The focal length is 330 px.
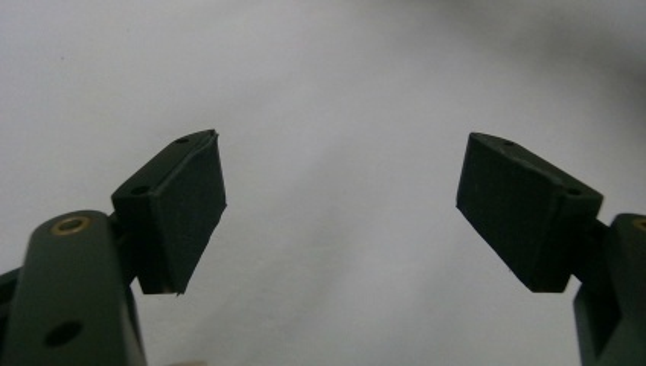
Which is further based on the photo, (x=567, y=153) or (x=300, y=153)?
(x=567, y=153)

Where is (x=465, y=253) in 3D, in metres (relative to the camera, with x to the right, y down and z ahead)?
(0.078, 0.038, 0.180)

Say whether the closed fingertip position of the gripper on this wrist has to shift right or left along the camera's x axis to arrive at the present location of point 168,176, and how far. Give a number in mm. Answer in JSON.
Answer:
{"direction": "left", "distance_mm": 41}

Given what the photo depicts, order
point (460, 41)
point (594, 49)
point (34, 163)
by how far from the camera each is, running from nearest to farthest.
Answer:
point (34, 163), point (460, 41), point (594, 49)

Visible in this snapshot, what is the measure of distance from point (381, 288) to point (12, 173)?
194mm

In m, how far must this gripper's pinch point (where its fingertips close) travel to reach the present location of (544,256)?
0.061

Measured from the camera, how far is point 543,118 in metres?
0.236

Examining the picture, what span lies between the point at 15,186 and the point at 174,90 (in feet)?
0.306

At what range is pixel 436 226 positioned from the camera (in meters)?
0.185

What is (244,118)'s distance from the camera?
199 mm

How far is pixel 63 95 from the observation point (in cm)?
19.0

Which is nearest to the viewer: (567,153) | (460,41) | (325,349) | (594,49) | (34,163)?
(325,349)

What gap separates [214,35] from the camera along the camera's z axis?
22.6 centimetres

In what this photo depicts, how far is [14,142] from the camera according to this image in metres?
0.173

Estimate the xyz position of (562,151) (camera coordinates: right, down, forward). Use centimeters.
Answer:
(16.4, -2.2, 22.5)

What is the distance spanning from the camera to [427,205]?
0.190 meters

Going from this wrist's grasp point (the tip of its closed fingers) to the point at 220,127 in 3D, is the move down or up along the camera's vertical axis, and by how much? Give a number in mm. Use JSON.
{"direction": "up", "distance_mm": 28}

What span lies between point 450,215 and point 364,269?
6.1 cm

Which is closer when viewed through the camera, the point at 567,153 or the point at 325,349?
the point at 325,349

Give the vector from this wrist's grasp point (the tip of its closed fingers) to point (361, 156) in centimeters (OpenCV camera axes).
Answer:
(1.8, -1.1, 9.1)

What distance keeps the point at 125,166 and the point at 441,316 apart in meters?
0.180

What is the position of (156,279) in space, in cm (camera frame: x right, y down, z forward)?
(-3.9, 2.3, 7.7)

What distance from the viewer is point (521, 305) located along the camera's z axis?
6.74 inches

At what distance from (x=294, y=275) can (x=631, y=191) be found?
0.755 ft

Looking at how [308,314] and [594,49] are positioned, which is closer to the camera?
[308,314]

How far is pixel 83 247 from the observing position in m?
0.063

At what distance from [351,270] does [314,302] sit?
0.024 m
